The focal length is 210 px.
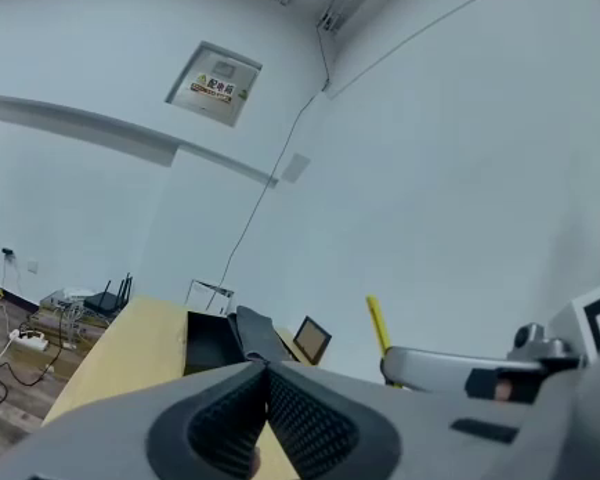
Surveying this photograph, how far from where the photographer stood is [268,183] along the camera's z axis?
1.316 metres

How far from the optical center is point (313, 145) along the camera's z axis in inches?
49.48

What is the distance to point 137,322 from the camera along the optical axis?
1.350 ft

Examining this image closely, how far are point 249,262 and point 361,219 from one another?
80.4 cm

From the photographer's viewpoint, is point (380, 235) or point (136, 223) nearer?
point (380, 235)

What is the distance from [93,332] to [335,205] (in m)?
1.451

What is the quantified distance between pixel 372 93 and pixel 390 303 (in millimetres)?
946

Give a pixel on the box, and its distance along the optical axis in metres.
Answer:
(208,343), 0.475 metres

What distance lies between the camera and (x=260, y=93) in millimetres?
1210

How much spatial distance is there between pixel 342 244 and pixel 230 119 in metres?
1.055

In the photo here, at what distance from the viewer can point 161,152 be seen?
1107mm

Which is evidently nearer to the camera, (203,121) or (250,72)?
(203,121)

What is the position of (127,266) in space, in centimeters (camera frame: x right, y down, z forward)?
(-108.2, 15.5, 104.0)

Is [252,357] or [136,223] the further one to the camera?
[136,223]

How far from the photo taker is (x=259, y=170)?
124.1 cm

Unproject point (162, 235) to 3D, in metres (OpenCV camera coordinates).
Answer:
(-0.805, -0.035, 1.063)

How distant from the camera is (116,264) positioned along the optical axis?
39.65 inches

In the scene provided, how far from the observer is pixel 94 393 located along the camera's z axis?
16.9 cm
